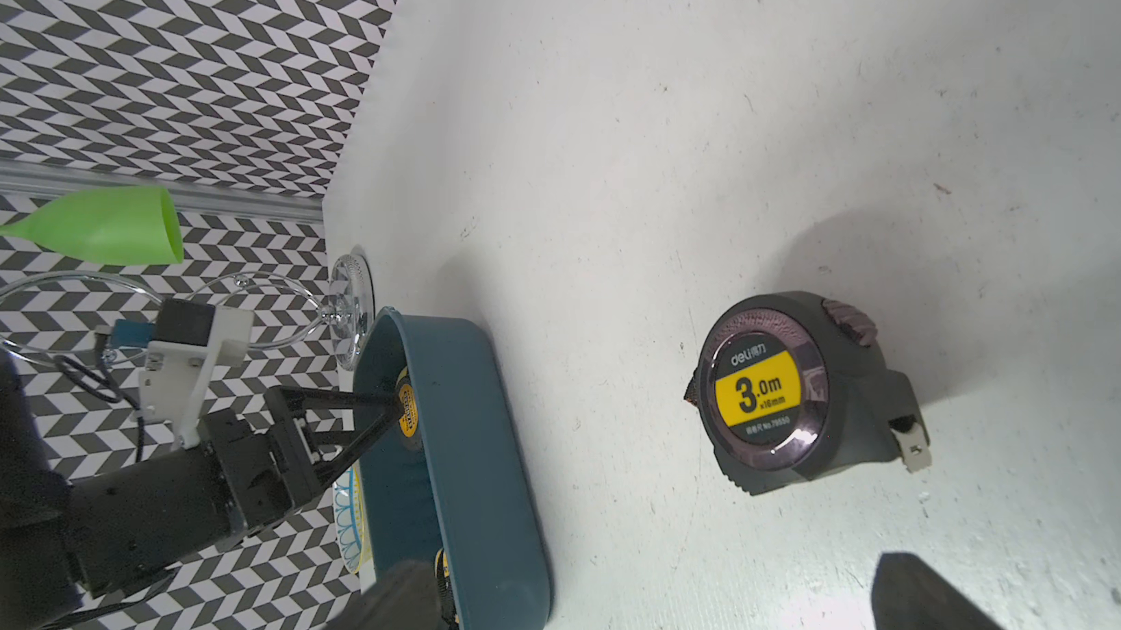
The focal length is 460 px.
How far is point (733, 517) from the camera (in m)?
0.19
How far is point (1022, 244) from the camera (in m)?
0.12
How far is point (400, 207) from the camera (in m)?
0.46
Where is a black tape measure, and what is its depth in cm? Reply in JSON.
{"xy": [807, 408], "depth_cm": 12.6}
